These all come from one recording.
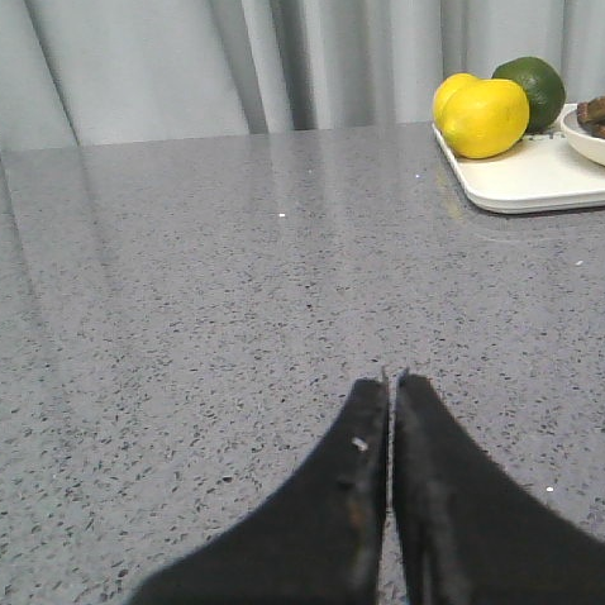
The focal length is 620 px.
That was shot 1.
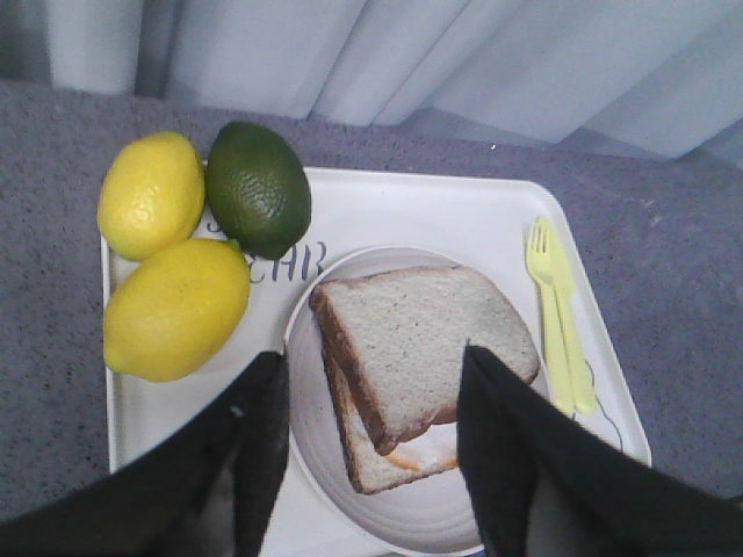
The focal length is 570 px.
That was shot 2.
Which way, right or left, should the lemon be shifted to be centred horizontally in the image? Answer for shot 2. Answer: right
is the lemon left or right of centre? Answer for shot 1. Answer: right
